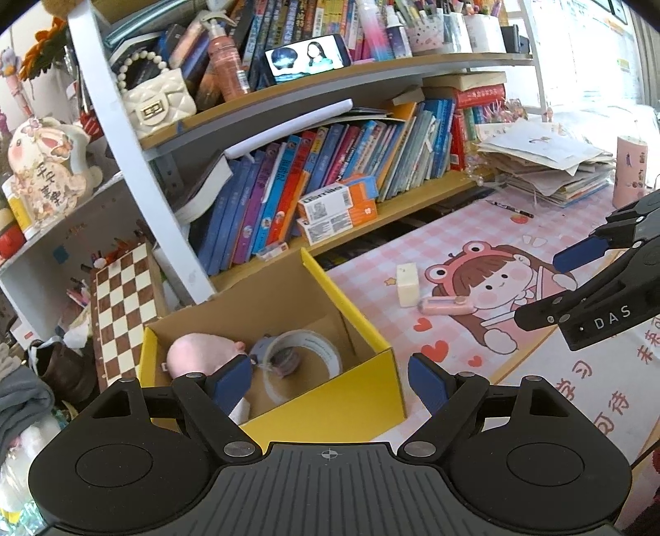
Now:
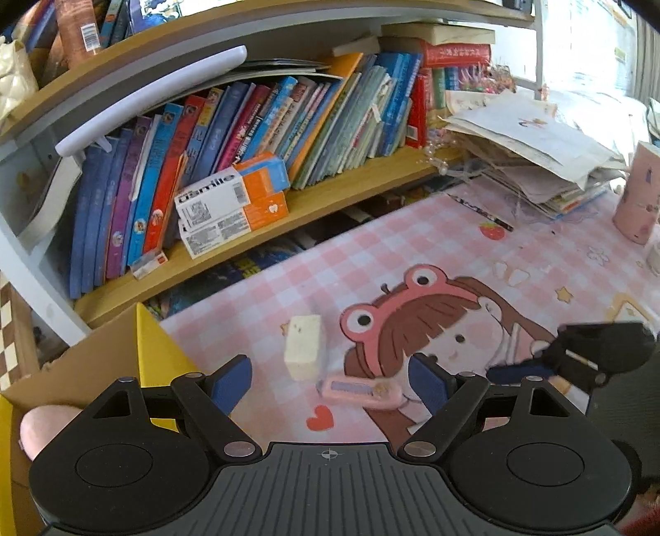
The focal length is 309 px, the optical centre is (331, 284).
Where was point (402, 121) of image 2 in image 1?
[447, 150]
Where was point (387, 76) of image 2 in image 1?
[433, 118]
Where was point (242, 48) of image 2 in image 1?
[350, 100]
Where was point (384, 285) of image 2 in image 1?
[450, 254]
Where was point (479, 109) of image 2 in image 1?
[500, 135]
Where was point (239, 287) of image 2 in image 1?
[347, 264]
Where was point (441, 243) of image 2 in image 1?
[485, 228]
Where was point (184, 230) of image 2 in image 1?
[305, 224]
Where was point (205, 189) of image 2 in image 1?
[322, 194]
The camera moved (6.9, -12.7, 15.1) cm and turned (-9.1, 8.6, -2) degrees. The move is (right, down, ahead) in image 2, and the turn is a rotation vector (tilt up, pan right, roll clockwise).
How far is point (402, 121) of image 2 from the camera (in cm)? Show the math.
In image 1: (447, 150)
Lens distortion: too large to triangulate
Estimated depth ≈ 47.1 cm
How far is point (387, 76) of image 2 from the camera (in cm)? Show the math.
In image 1: (433, 118)
Lens distortion: too large to triangulate
Estimated depth ≈ 40.2 cm
